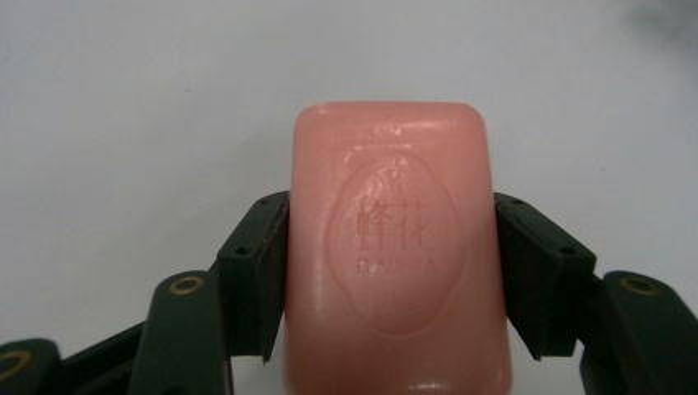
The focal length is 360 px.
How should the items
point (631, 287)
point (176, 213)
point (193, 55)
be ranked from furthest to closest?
1. point (193, 55)
2. point (176, 213)
3. point (631, 287)

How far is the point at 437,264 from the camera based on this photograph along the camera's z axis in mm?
79

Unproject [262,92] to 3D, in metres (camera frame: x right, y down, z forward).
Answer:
(-0.036, -0.044, 0.148)

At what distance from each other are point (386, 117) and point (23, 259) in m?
0.14

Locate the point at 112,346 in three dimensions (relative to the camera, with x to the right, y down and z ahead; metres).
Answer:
(-0.041, 0.026, 0.062)

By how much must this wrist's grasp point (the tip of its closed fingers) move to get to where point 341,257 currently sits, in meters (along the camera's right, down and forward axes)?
(-0.011, 0.006, -0.034)

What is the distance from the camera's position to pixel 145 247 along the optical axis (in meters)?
0.13

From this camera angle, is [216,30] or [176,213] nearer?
[176,213]

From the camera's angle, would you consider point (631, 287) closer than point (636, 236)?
Yes

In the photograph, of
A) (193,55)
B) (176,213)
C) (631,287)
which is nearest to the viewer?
(631,287)

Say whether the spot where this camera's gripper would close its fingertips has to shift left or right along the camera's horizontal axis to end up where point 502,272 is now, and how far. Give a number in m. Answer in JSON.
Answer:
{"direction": "right", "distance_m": 0.027}

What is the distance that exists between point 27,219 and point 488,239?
0.515 feet

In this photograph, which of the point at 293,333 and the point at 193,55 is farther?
the point at 193,55

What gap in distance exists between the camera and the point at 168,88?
14.8 cm

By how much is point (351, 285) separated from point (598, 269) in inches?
4.02

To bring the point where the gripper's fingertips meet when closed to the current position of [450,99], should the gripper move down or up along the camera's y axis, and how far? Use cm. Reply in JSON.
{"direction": "up", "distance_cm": 4.8}

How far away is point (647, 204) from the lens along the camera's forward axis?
5.35 inches

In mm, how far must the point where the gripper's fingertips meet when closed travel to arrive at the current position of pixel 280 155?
51

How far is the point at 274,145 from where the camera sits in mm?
141

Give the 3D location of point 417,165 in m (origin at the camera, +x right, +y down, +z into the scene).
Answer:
(0.016, -0.008, 0.084)

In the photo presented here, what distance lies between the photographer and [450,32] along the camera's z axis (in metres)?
0.16

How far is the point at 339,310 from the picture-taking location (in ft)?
0.25

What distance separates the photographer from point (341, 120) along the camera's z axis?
8.7 cm

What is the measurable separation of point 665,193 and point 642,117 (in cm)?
3.3

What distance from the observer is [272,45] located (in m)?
0.16

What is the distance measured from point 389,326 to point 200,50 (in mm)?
141

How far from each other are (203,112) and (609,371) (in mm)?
149
